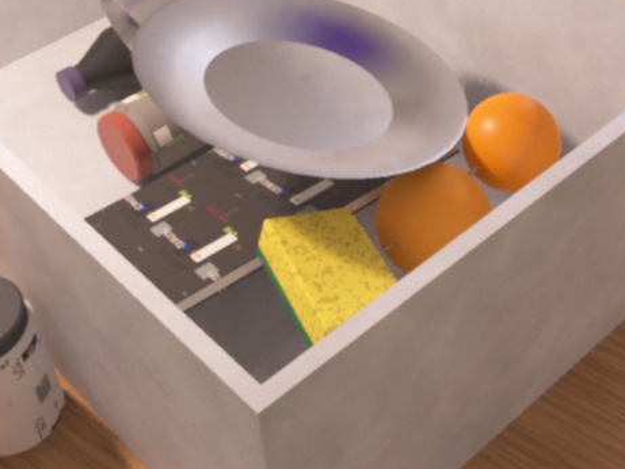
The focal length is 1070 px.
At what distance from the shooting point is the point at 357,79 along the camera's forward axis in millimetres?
761

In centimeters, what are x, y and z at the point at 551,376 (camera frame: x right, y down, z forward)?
(16.5, 9.8, 73.9)

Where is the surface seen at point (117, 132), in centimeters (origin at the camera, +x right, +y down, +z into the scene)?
(-15.6, -8.2, 86.4)

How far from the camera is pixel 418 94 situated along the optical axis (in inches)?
29.51

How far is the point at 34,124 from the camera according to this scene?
0.965 m

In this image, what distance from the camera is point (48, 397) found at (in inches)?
28.46

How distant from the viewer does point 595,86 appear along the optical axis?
0.770 metres

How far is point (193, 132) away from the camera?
64.5cm

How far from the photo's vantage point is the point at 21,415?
70.7 centimetres

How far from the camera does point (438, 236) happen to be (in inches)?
26.34

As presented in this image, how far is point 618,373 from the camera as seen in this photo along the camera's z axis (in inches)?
29.69
